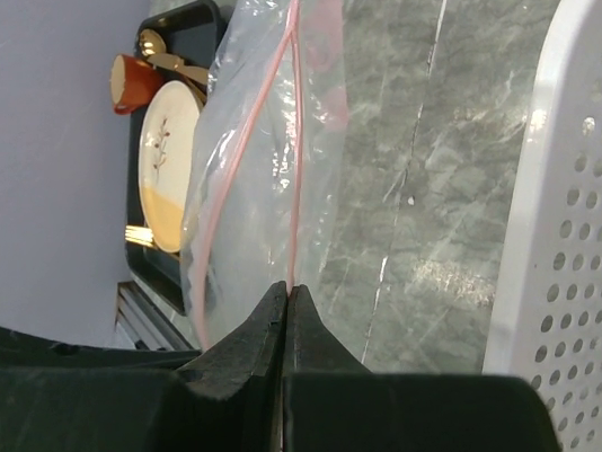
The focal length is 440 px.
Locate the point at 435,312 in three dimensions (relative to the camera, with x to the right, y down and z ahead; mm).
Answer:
(84, 54, 273)

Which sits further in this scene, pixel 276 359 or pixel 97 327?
pixel 97 327

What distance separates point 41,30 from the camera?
0.595 metres

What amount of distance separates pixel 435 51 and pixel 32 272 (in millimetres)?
650

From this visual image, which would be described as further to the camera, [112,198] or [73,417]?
[112,198]

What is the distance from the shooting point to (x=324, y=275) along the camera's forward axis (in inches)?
13.88

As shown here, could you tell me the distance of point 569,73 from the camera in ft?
0.440

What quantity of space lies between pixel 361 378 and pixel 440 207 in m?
0.251

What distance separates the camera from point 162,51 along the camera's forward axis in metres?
0.579

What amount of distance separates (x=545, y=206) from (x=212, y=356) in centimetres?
11.6

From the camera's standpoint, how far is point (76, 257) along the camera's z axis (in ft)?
2.285

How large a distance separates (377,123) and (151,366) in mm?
216

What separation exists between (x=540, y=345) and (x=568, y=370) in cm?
2.6

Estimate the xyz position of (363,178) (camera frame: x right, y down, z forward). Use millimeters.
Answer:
(45, -34, 319)

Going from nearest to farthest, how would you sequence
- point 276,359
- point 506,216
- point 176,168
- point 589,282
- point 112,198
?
1. point 276,359
2. point 589,282
3. point 506,216
4. point 176,168
5. point 112,198

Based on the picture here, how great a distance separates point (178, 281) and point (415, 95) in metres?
0.392

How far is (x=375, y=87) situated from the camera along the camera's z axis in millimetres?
308

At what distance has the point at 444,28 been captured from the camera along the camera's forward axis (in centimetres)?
26.6

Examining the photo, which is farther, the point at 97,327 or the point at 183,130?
the point at 97,327

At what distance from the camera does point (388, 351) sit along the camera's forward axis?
303mm

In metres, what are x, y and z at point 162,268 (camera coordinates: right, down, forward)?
(-0.189, 0.059, 0.606)

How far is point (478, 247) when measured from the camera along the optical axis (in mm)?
250

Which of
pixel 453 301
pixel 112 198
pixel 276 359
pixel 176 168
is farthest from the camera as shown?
pixel 112 198
